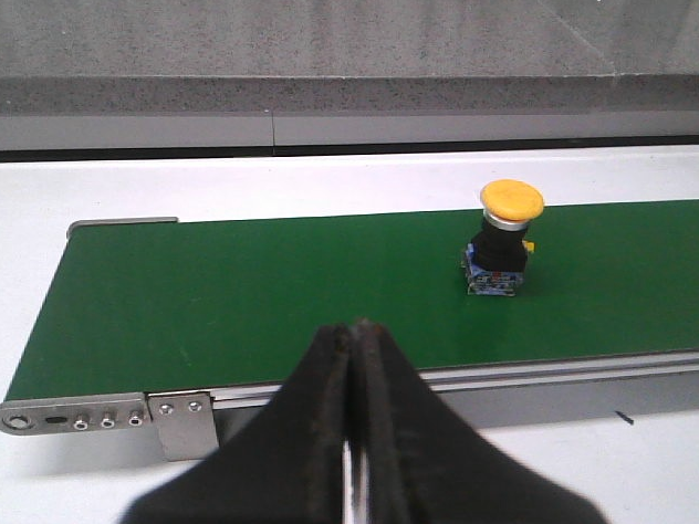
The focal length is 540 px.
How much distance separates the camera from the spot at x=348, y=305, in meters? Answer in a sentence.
The spot at x=348, y=305 lies at roughly 0.356 meters from the camera.

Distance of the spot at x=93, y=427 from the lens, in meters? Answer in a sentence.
The distance between the lens and the spot at x=93, y=427 is 0.302 meters.

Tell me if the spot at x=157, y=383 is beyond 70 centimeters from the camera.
No

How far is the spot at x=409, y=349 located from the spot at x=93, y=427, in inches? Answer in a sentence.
As the crow flies, the spot at x=409, y=349 to the spot at x=93, y=427 is 7.2 inches.

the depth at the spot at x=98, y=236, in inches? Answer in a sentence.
The depth of the spot at x=98, y=236 is 15.5 inches.

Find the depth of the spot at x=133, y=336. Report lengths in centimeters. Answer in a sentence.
Looking through the camera, the spot at x=133, y=336 is about 33.0 centimeters away.

